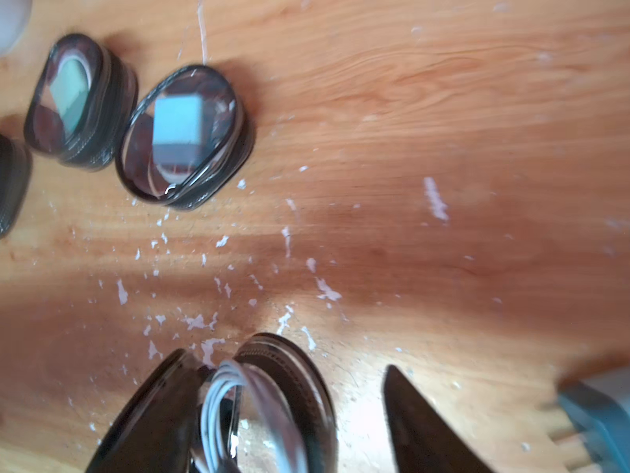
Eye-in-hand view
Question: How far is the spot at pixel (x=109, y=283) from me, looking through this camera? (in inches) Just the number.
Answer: 8.6

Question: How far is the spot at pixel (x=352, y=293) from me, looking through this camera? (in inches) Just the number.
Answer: 7.3

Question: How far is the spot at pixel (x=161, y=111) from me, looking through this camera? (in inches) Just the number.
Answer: 7.4

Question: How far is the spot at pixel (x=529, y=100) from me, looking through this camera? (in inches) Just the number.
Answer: 7.0

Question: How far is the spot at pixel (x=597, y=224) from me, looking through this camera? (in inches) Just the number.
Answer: 6.6

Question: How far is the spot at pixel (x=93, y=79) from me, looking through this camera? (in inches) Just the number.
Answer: 7.8

